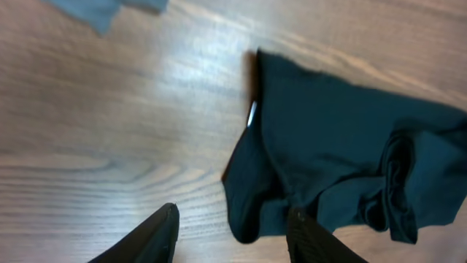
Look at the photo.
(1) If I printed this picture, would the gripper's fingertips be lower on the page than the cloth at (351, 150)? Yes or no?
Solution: yes
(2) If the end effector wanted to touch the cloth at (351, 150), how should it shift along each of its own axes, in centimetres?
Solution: right by 15.6 centimetres, then down by 8.9 centimetres, then forward by 20.3 centimetres
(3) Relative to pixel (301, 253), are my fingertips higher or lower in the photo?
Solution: higher
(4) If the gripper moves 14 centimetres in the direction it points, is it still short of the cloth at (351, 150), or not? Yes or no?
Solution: yes
